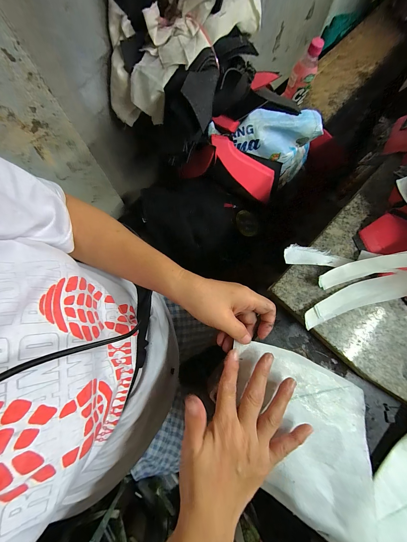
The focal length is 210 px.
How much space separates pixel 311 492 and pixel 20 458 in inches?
11.23

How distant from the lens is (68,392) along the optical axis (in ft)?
0.628

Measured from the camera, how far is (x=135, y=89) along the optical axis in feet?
1.204

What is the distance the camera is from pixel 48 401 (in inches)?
7.05

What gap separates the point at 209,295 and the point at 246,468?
17.4cm

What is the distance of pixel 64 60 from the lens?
344 millimetres

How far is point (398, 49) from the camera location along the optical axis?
0.766m

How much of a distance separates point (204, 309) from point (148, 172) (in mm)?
493

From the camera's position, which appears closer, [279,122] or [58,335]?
[58,335]

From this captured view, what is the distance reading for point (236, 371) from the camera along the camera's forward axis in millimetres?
254

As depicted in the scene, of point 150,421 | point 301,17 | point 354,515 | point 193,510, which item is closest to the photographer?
point 193,510

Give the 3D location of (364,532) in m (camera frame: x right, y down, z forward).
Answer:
(0.164, 0.267, 0.217)

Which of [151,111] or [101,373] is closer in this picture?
[101,373]

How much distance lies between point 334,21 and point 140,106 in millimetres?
1012

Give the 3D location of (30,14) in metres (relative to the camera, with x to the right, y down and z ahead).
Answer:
(-0.233, -0.345, 0.285)

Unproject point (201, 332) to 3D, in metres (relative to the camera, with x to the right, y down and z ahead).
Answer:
(-0.005, 0.135, 0.469)

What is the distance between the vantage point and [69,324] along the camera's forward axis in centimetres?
20.8

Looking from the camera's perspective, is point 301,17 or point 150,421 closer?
point 150,421

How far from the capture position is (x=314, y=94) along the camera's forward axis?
2.329ft

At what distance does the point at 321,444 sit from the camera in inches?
9.68

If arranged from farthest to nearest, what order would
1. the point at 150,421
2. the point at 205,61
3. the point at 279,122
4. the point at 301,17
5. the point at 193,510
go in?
the point at 301,17
the point at 279,122
the point at 205,61
the point at 150,421
the point at 193,510

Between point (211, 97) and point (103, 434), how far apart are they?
516mm

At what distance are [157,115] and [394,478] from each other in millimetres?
611
